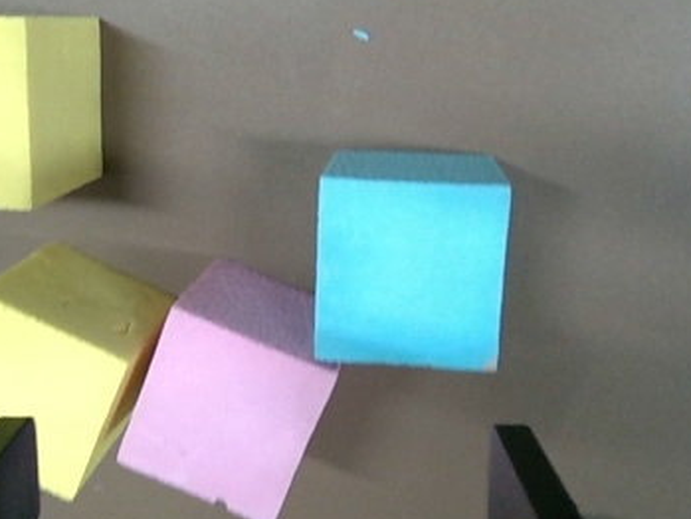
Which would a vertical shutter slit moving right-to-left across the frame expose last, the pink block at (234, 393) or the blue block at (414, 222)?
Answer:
the pink block
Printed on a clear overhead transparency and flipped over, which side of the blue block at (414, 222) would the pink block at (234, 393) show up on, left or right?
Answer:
right
